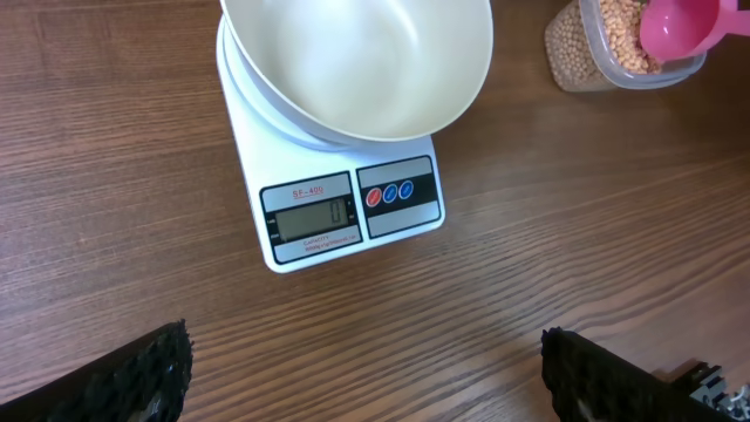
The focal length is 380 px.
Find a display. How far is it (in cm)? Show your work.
Pixel: (302, 222)
Opposite edges: (277, 228), (346, 211)
Span in pixels = sqrt((346 - 277)^2 + (228 - 211)^2) = 71 px
Real span: about 5.1 cm
Distance from the camera = focal length * real span / span in pixels = 380 * 5.1 / 71 = 27.3 cm
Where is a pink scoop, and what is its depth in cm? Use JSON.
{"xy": [686, 25], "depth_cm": 32.2}
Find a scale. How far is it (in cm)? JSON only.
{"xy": [345, 198], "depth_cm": 28.5}
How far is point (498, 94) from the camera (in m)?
0.376
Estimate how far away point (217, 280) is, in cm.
26.5
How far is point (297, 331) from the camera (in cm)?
28.2
